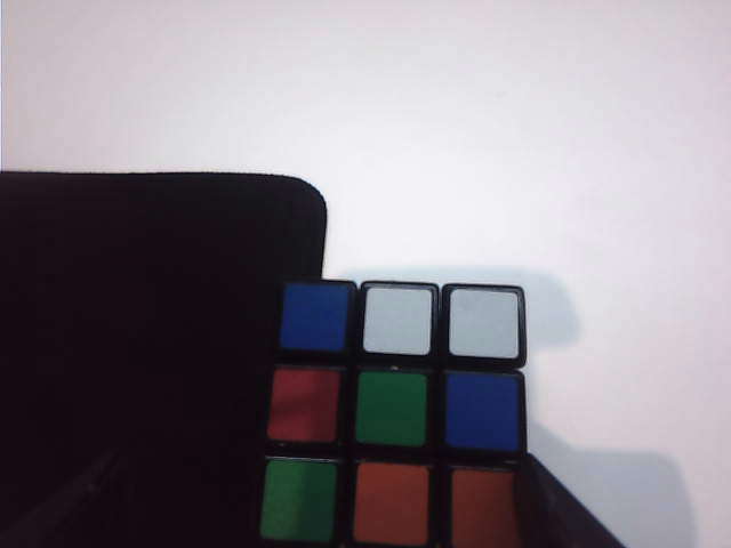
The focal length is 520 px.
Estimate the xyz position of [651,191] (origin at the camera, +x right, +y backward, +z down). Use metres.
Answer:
(0.097, -0.180, -0.028)

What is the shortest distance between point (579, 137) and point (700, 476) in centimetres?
11.7

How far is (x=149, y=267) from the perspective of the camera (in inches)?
7.13

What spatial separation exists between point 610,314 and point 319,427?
0.11 metres

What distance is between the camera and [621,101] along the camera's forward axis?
0.19 metres

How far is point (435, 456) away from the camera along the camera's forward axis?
10.7 cm

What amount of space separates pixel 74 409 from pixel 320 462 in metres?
0.10

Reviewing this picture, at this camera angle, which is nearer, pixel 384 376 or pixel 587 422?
pixel 384 376

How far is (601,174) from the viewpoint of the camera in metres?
0.18

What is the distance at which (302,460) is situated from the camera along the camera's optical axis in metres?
0.11

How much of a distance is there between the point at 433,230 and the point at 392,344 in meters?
0.07

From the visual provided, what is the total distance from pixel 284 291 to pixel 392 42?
12.8cm

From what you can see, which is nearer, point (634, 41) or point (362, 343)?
point (362, 343)

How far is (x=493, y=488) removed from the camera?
10.3 centimetres

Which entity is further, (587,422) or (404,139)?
(404,139)

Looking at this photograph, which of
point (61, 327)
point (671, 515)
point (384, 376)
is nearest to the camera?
point (384, 376)

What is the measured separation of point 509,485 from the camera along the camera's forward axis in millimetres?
103

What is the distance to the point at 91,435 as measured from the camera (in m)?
0.17

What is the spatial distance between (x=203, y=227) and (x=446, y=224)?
8.5 cm

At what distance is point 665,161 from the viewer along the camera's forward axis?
7.20 inches

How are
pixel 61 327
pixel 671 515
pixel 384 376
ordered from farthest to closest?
pixel 61 327 > pixel 671 515 > pixel 384 376

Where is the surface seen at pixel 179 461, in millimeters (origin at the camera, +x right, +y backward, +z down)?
(-60, -163, 59)

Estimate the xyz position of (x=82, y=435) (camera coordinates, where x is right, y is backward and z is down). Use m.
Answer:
(-0.093, -0.167, 0.052)
